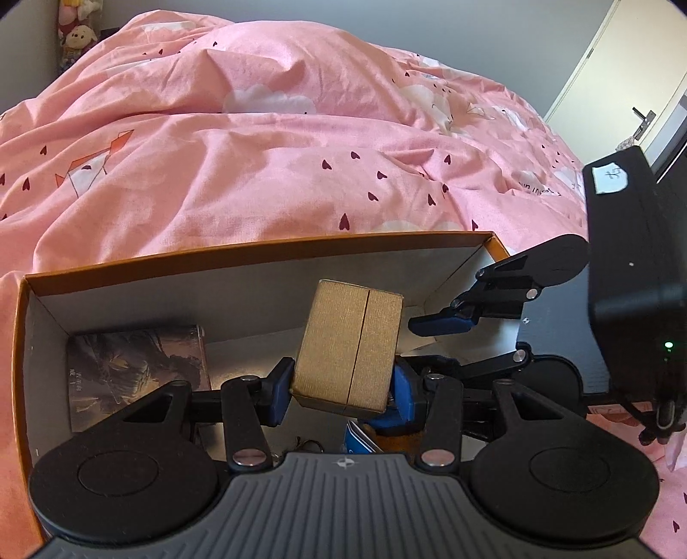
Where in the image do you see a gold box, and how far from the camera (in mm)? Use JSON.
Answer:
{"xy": [350, 346], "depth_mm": 138}

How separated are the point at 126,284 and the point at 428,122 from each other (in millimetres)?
518

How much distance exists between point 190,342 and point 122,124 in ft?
1.065

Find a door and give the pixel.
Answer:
[623,65]

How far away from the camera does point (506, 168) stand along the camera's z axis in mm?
508

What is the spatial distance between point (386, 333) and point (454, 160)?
357 mm

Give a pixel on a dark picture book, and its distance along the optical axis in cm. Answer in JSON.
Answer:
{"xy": [138, 366], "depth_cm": 14.5}

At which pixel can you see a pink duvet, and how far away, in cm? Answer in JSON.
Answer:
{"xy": [301, 151], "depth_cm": 33.4}

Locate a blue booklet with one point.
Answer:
(361, 439)

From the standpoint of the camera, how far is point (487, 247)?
224 millimetres

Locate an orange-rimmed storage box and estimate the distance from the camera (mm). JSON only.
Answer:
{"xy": [258, 252], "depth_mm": 148}

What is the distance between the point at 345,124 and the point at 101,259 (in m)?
0.349

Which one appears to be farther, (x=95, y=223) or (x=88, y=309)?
(x=95, y=223)

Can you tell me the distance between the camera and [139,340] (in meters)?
0.153

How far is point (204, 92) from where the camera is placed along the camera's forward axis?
1.187ft

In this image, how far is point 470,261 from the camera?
9.48 inches

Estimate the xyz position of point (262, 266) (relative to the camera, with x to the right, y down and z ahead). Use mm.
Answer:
(-42, -11, 159)

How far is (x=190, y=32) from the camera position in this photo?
50.3 centimetres

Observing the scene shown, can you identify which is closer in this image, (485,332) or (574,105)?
(485,332)

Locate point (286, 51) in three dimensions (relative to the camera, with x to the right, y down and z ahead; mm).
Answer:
(-87, -350, 376)

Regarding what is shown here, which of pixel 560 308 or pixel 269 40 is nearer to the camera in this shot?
pixel 560 308

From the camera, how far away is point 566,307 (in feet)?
0.444

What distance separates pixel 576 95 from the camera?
1.590m
